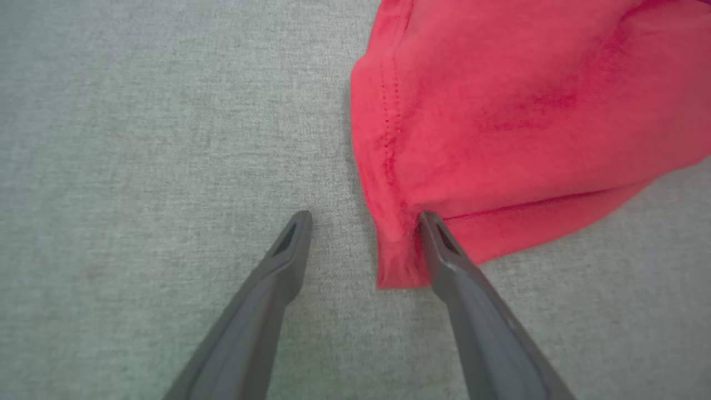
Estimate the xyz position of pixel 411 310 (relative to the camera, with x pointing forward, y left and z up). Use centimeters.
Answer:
(9.4, -1.9, -3.4)

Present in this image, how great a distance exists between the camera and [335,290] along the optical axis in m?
0.092

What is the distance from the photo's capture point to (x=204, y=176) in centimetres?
10.0

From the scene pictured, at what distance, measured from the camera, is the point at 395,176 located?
0.350 ft

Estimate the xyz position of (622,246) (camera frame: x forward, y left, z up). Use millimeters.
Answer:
(110, -113, -15)

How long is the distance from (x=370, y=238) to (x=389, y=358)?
41mm

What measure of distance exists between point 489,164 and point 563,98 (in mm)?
55

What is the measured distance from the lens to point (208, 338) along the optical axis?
61mm

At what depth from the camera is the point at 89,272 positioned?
8.5 cm

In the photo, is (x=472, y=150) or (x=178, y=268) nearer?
(x=178, y=268)

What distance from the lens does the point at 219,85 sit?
11.4 centimetres

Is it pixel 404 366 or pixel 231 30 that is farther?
pixel 231 30

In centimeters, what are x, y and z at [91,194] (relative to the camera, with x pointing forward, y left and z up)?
(9.3, 9.5, 0.6)

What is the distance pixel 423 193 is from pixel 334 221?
1.43 inches

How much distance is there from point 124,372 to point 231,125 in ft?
0.299

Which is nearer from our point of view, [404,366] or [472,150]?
[404,366]

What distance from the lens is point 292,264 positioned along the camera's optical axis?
8.1 cm

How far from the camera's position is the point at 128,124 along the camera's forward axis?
0.103m

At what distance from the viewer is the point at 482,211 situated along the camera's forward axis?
4.29 inches

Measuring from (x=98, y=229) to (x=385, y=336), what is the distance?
105mm

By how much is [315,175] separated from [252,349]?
2.51 inches
